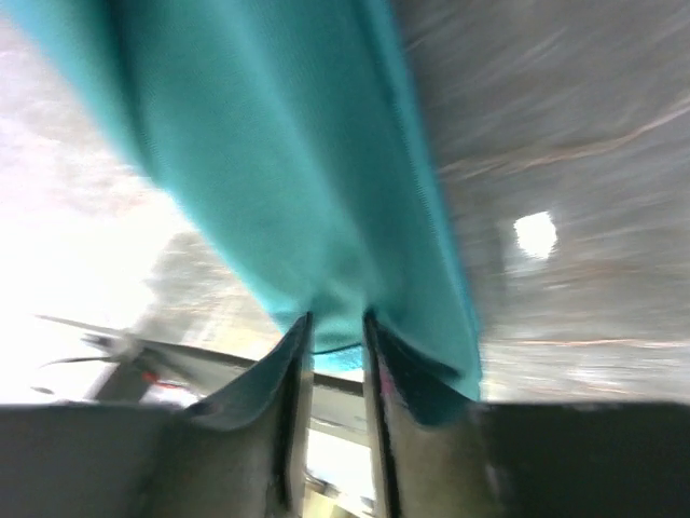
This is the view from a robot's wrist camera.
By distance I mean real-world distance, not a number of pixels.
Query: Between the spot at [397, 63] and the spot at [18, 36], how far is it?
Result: 11.9 cm
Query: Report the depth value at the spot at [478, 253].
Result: 11.6 cm
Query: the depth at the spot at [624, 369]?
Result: 13.2 cm
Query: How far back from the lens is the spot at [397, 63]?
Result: 7.8 cm
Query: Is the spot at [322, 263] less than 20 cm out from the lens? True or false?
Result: true
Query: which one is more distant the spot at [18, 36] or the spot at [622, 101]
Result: the spot at [18, 36]
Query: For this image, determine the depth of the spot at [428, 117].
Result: 8.6 cm
